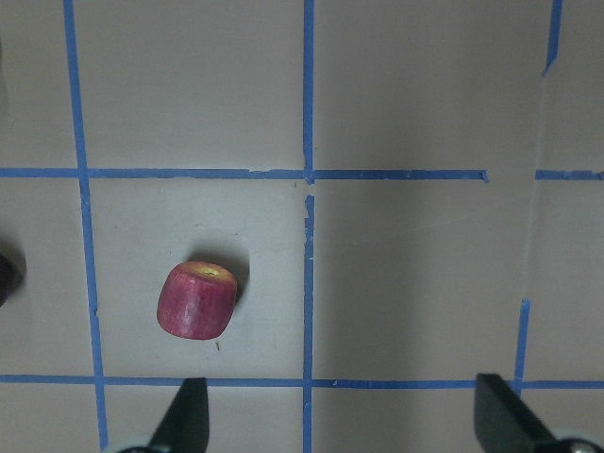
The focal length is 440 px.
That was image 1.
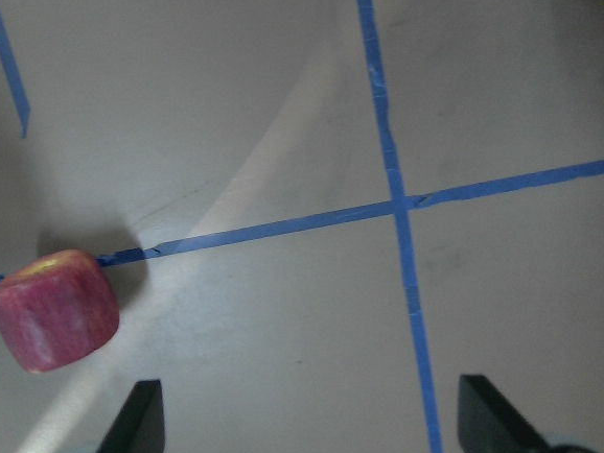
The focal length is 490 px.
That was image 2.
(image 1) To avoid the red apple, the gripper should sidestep right.
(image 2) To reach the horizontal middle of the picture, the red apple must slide right.
